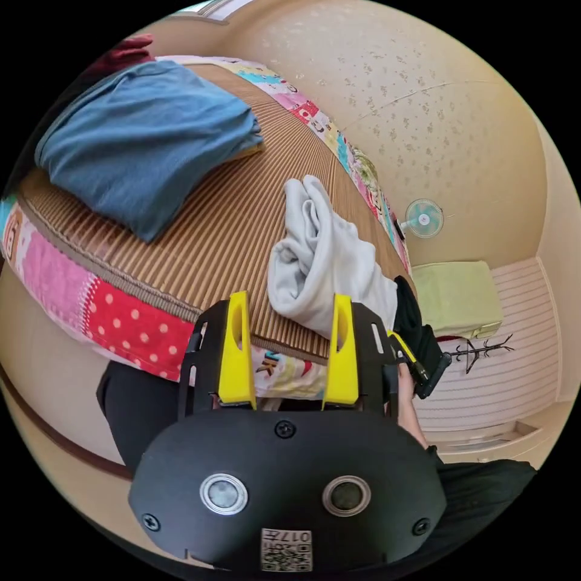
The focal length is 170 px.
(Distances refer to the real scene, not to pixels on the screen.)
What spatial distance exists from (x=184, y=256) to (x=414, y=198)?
72.66 inches

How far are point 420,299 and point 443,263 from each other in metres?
0.620

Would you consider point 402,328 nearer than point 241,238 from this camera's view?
No

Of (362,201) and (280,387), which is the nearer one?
(280,387)

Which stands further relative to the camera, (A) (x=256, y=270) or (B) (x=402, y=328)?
(B) (x=402, y=328)

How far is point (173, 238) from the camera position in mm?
141

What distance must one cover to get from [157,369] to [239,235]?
0.575ft

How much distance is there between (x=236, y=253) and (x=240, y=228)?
3.7 centimetres

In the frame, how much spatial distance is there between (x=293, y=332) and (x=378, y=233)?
0.738 m

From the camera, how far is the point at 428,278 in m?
1.755

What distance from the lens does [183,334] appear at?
0.138m

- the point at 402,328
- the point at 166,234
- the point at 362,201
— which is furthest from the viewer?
the point at 362,201

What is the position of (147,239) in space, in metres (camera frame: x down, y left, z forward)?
(-0.051, 0.132, 0.118)

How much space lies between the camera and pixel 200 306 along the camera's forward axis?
150mm

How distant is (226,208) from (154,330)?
16.2 centimetres

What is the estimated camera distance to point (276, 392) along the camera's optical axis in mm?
214

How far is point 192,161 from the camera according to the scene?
0.106 m

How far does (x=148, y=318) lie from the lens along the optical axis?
4.60 inches

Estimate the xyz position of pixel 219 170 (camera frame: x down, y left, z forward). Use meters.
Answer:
(-0.177, 0.103, 0.192)

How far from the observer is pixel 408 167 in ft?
3.200

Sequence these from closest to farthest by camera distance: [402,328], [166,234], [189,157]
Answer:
[189,157], [166,234], [402,328]

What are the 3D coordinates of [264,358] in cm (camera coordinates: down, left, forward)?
(7.4, 3.3, 19.3)

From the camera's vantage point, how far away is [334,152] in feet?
2.031
